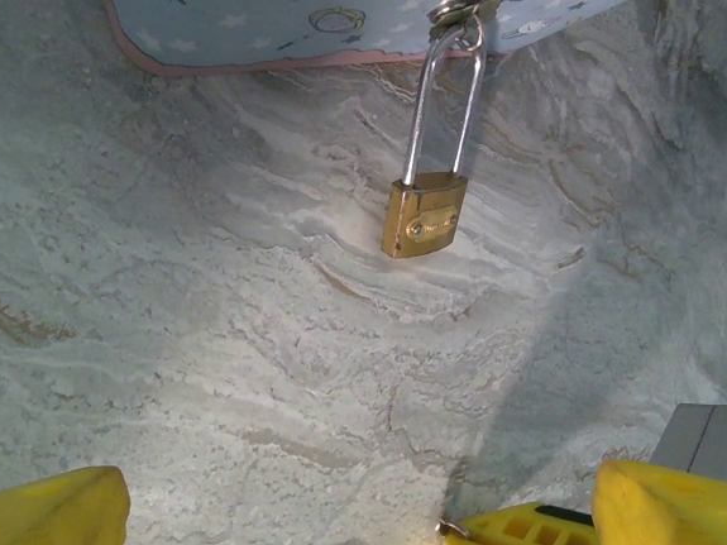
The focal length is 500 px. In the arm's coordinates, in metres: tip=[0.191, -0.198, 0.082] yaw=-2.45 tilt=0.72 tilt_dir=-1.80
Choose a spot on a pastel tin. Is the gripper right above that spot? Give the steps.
Pastel tin: at (257, 32)
Spot straight below the gripper: (223, 413)
Gap right in the image ≈ -0.004 m
Gap up in the image ≈ 0.099 m
Image right, in the arm's axes = (cos(yaw), sin(yaw)) = (cos(-2.45), sin(-2.45)) = (-0.770, -0.638)
Image up, in the arm's axes = (-sin(yaw), cos(yaw)) = (0.638, -0.770)
Move = gap right · image right + gap up · image up = -0.004 · (-0.770, -0.638) + 0.099 · (0.638, -0.770) = (0.066, -0.074) m
New position = tip + move = (0.191, -0.198) + (0.066, -0.074) = (0.257, -0.272) m
Length of the move = √(0.066² + (-0.074)²) = 0.099 m
Lined up (within 0.02 m)? 0.099 ≥ 0.02, so no
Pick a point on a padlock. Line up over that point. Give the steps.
Padlock: at (424, 223)
Spot straight below the gripper: (223, 413)
Gap right in the image ≈ 0.064 m
Gap up in the image ≈ 0.060 m
Image right, in the arm's axes = (cos(yaw), sin(yaw)) = (cos(-2.45), sin(-2.45)) = (-0.770, -0.638)
Image up, in the arm's axes = (-sin(yaw), cos(yaw)) = (0.638, -0.770)
Move = gap right · image right + gap up · image up = 0.064 · (-0.770, -0.638) + 0.060 · (0.638, -0.770) = (-0.011, -0.087) m
New position = tip + move = (0.191, -0.198) + (-0.011, -0.087) = (0.180, -0.285) m
Length of the move = √((-0.011)² + (-0.087)²) = 0.088 m
Lined up to begin with (within 0.02 m)? 0.088 ≥ 0.02, so no
